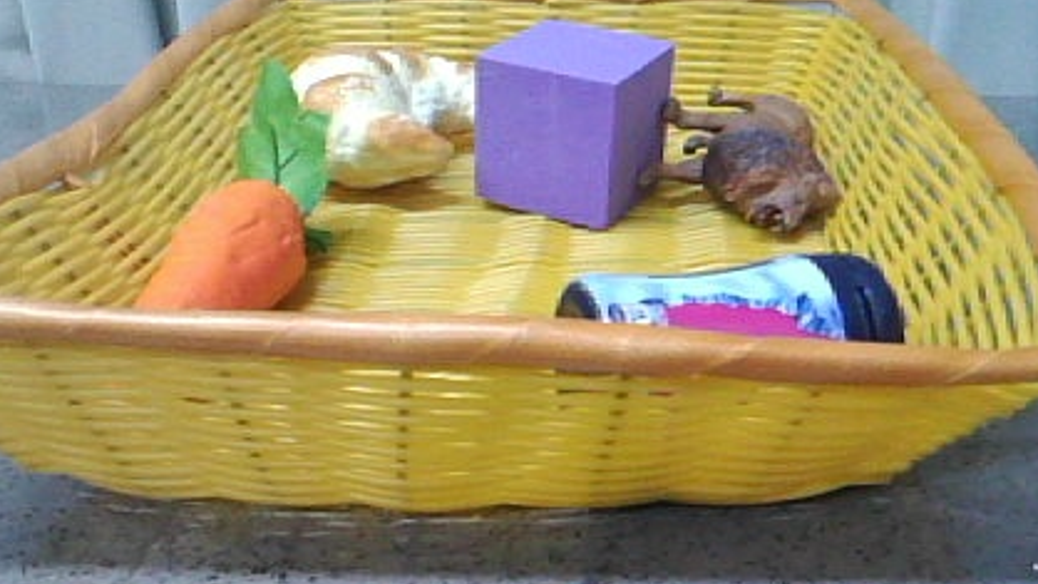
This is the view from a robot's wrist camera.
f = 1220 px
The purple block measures 77 mm across.
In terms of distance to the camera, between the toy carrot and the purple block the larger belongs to the purple block.
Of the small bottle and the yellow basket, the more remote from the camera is the small bottle.
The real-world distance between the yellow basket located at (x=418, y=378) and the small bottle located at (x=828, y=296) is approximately 106 mm.
